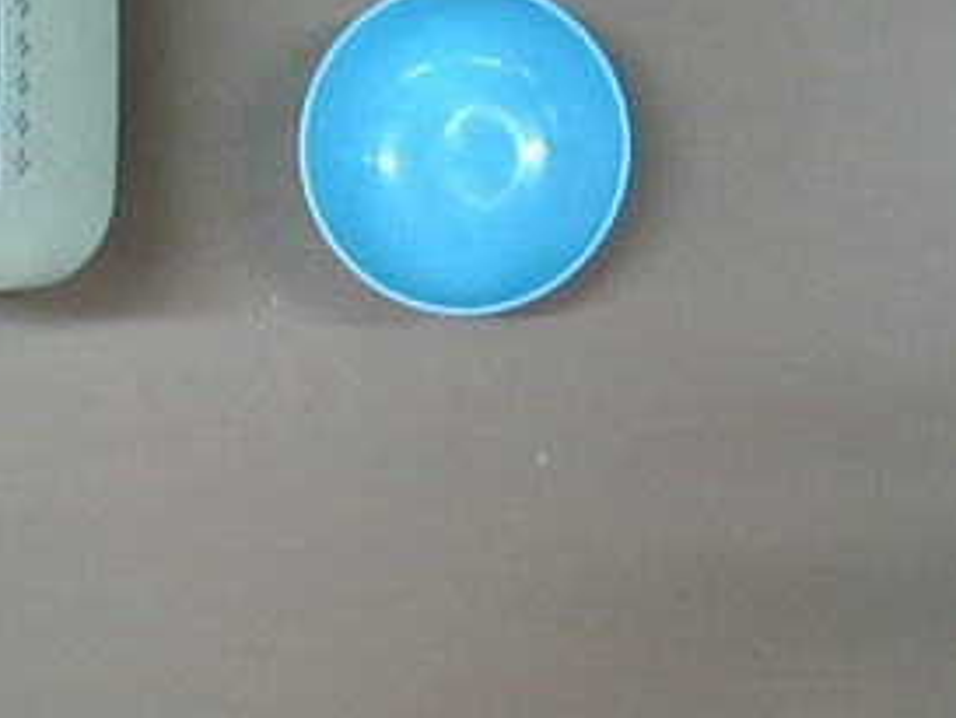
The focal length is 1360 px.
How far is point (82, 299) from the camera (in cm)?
61.8
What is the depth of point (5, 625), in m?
0.64
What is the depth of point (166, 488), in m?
0.63
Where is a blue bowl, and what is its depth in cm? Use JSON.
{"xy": [463, 141], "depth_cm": 60.0}
